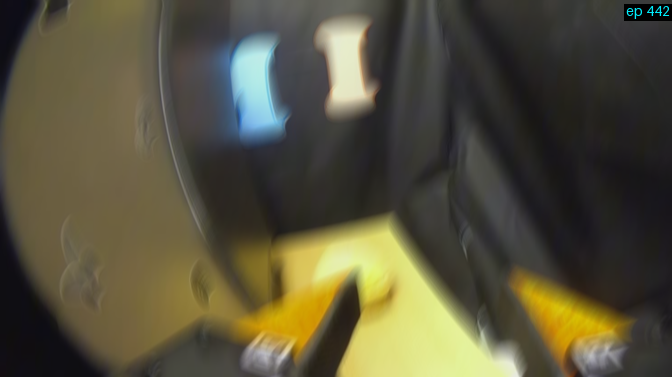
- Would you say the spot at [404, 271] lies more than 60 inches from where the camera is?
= No.
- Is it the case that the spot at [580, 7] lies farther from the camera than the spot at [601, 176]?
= No.
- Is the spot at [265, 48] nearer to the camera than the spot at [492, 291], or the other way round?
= spot at [265, 48]
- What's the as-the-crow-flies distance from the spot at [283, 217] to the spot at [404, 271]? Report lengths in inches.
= 16.8
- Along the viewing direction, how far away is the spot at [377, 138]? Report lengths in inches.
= 35.9
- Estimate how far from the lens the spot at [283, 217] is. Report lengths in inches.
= 35.8
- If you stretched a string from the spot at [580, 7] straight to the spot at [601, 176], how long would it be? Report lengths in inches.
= 14.5
